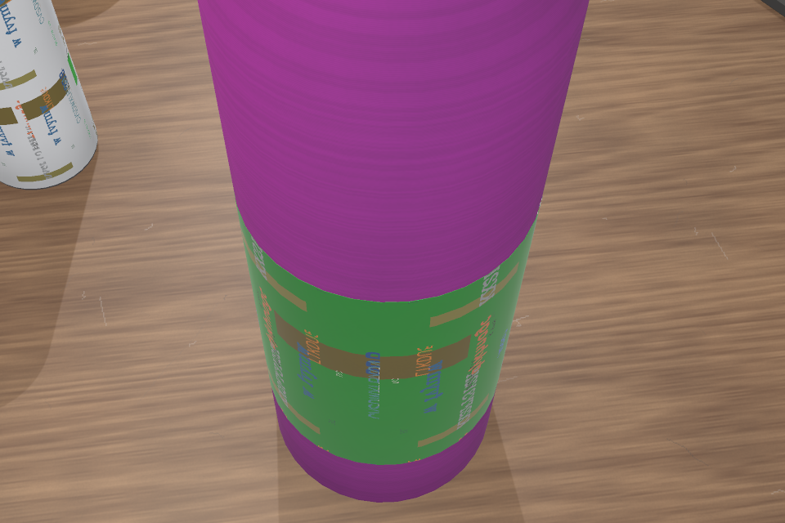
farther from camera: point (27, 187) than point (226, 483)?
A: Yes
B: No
A
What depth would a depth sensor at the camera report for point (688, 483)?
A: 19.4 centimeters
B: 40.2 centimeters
B
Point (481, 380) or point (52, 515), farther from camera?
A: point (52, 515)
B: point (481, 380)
A
